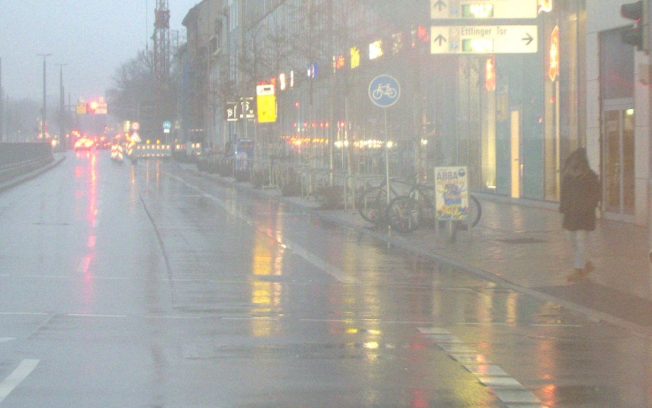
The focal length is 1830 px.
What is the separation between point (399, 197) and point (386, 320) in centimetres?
353

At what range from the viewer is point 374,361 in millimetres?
34926

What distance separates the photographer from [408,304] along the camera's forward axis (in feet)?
98.4

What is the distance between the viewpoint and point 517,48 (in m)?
30.0

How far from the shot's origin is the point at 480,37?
29.9m

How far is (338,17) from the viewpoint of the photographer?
1187 inches

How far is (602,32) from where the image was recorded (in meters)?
35.7

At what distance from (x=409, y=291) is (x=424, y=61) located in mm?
4375

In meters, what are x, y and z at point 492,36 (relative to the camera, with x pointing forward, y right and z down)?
(30.00, 2.72, -2.73)

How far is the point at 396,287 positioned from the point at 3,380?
18.4m

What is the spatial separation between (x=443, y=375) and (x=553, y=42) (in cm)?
569

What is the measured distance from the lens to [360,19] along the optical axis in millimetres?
30075

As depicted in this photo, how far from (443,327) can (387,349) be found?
16.2 feet

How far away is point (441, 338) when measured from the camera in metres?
30.1

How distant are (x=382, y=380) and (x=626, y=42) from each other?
8706 mm

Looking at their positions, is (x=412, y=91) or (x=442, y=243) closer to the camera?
(x=442, y=243)

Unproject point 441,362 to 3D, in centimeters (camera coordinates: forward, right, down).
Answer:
(3024, 190, 259)

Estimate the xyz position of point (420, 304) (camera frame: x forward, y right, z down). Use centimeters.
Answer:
(3019, 154, 164)

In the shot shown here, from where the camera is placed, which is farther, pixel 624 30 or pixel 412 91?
pixel 412 91

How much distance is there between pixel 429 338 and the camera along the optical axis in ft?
98.6

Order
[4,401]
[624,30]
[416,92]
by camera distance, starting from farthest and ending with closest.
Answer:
[416,92]
[624,30]
[4,401]

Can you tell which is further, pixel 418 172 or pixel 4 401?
pixel 418 172

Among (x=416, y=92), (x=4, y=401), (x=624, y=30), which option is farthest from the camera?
(x=416, y=92)
